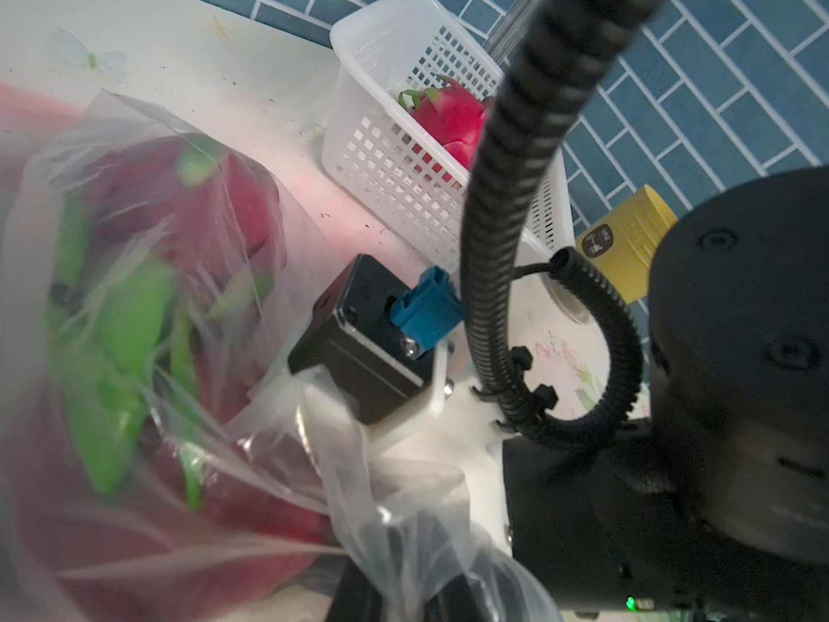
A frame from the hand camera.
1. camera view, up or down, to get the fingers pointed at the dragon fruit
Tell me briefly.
Up, as the camera sees it.
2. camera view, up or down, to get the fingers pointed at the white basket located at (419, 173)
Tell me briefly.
Up, as the camera sees it.
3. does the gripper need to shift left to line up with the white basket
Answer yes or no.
no
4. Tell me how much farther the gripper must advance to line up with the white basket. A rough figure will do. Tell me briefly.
Approx. 262 millimeters.
